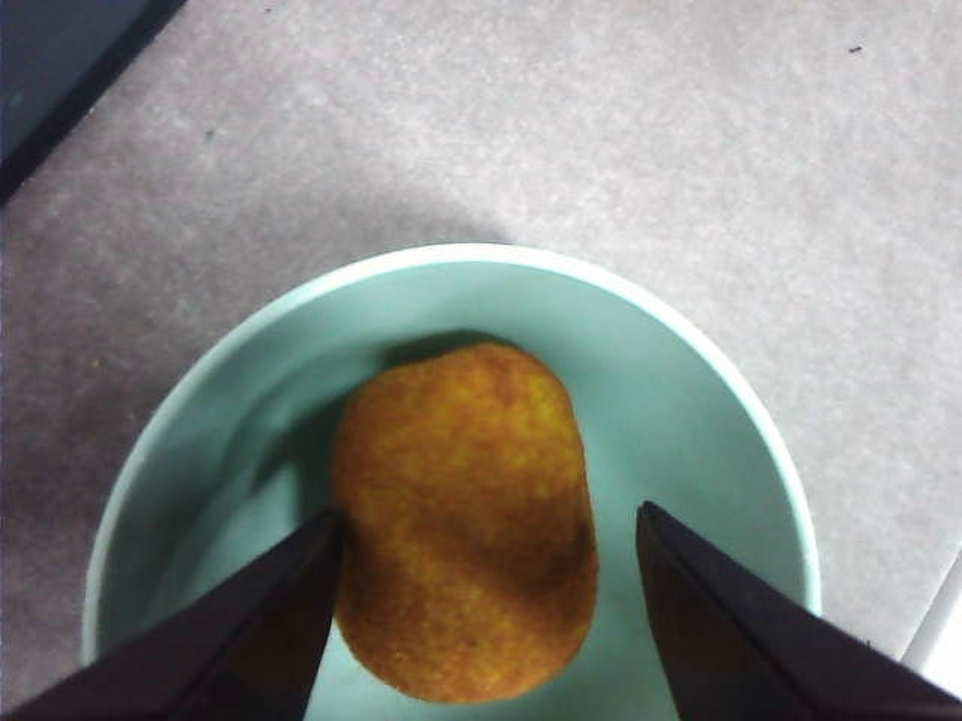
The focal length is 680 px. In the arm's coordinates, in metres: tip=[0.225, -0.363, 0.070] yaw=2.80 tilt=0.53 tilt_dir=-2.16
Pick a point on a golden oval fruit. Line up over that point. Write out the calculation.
Golden oval fruit: pixel (462, 517)
Spot straight below the gripper: (498, 525)
Offset right in the picture ≈ -0.007 m
Offset up in the picture ≈ 0.002 m
Picture right, in the arm's axes = (cos(yaw), sin(yaw)) = (cos(2.80), sin(2.80)) = (-0.942, 0.335)
Picture up, in the arm's axes = (-sin(yaw), cos(yaw)) = (-0.335, -0.942)
Move = offset right * picture right + offset up * picture up = -0.007 * (-0.942, 0.335) + 0.002 * (-0.335, -0.942) = (0.006, -0.004) m
New position = tip + move = (0.225, -0.363) + (0.006, -0.004) = (0.231, -0.367) m
Length of the move = sqrt(0.006^2 + (-0.004)^2) = 0.007 m
Lined up already (within 0.02 m)? 0.007 < 0.02, so yes
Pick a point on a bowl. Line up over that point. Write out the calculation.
Bowl: pixel (720, 436)
Spot straight below the gripper: (498, 525)
Offset right in the picture ≈ 0.043 m
Offset up in the picture ≈ 0.015 m
Picture right, in the arm's axes = (cos(yaw), sin(yaw)) = (cos(2.80), sin(2.80)) = (-0.942, 0.335)
Picture up, in the arm's axes = (-sin(yaw), cos(yaw)) = (-0.335, -0.942)
Move = offset right * picture right + offset up * picture up = 0.043 * (-0.942, 0.335) + 0.015 * (-0.335, -0.942) = (-0.046, 0.000) m
New position = tip + move = (0.225, -0.363) + (-0.046, 0.000) = (0.179, -0.363) m
Length of the move = sqrt((-0.046)^2 + 0.000^2) = 0.046 m
Lined up already (within 0.02 m)? 0.046 >= 0.02, so no
